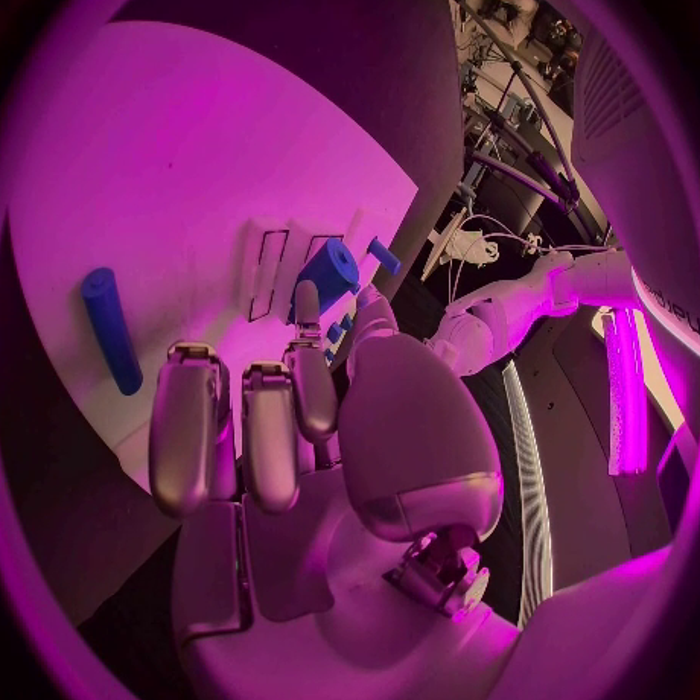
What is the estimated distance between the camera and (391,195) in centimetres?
21.7

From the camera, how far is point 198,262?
0.265 ft

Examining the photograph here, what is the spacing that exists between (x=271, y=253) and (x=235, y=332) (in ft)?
0.194

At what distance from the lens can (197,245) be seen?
0.075 meters

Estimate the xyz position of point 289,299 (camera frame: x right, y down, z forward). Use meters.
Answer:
(-0.045, -0.030, 0.147)

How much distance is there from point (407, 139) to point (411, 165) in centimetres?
4.8

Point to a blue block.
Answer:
(327, 271)

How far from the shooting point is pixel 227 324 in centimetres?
12.4

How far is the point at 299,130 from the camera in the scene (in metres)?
0.081

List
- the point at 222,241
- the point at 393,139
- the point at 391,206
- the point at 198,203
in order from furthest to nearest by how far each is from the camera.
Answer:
the point at 391,206, the point at 393,139, the point at 222,241, the point at 198,203

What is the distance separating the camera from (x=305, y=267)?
5.18 inches

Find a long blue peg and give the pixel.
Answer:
(111, 330)

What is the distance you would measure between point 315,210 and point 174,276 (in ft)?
0.324

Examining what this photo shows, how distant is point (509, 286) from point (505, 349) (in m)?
0.097

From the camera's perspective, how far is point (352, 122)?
0.104 m

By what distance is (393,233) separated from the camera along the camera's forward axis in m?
0.302

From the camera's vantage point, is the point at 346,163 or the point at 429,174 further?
the point at 429,174

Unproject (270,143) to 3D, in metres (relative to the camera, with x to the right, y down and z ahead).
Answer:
(-0.038, -0.079, 0.074)

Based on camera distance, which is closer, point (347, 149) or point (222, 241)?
point (222, 241)
